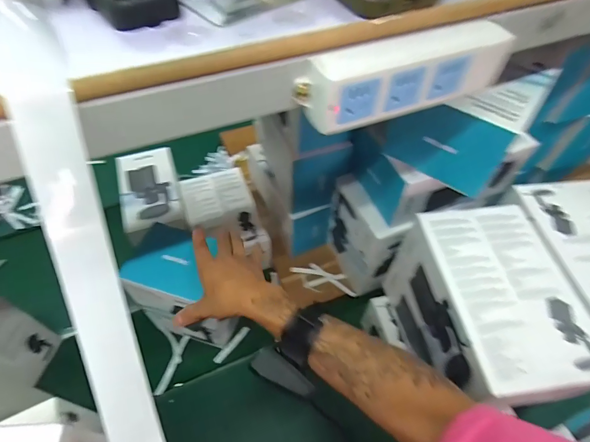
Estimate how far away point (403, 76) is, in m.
0.266
